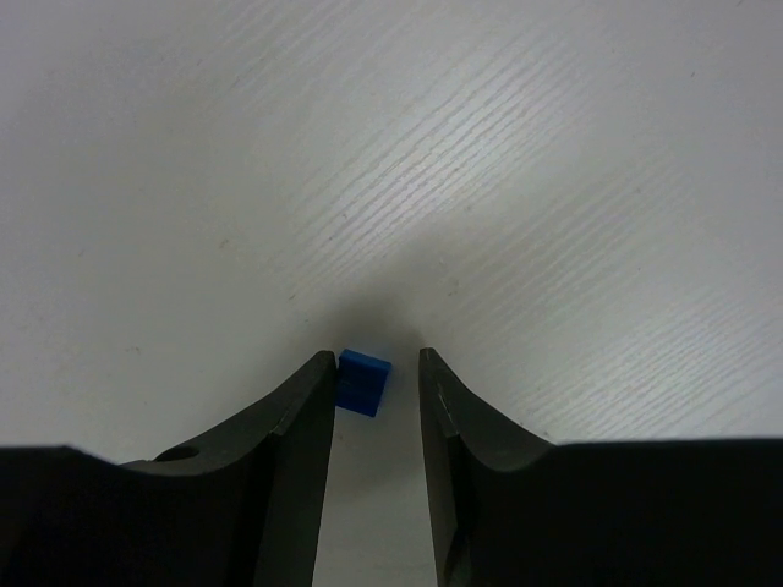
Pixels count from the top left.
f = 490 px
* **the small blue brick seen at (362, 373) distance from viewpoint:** 15.3 centimetres
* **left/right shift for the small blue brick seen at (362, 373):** Left by 0.5 centimetres
